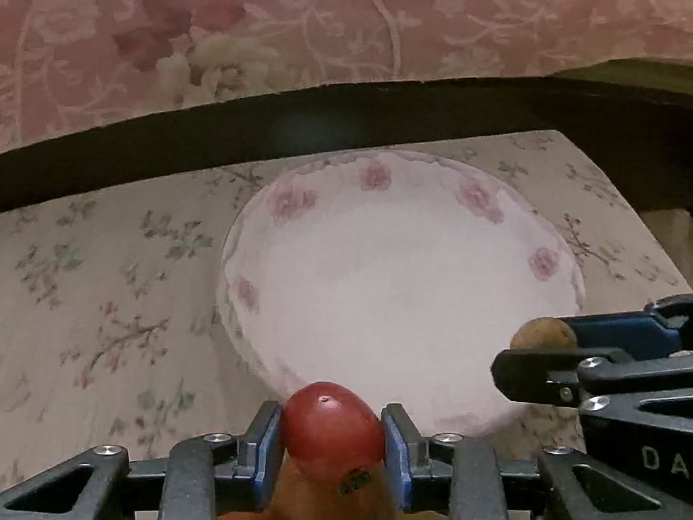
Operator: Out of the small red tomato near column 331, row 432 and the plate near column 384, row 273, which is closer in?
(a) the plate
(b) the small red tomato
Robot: (b)
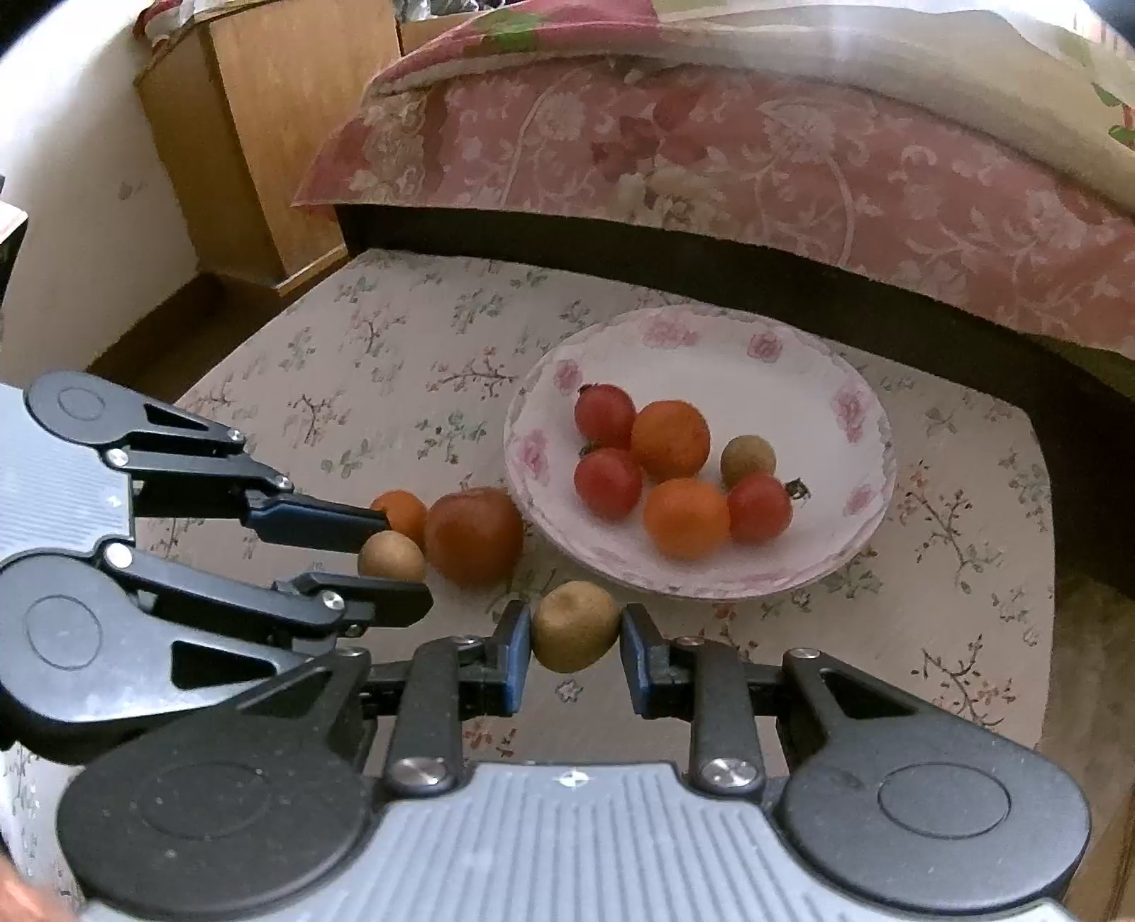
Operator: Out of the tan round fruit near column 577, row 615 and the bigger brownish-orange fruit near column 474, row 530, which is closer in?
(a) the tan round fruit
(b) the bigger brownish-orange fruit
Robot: (a)
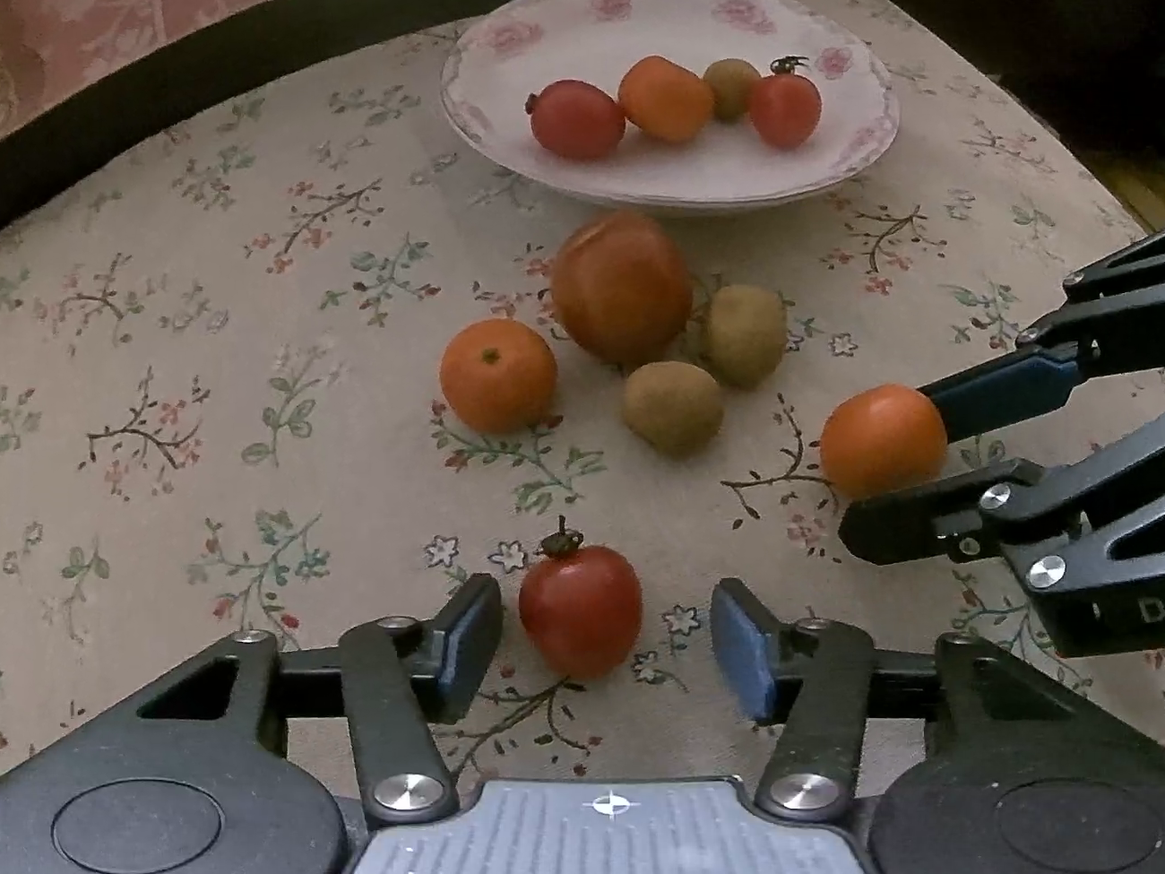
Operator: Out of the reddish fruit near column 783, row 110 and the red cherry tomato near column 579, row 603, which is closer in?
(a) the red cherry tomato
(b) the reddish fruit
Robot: (a)
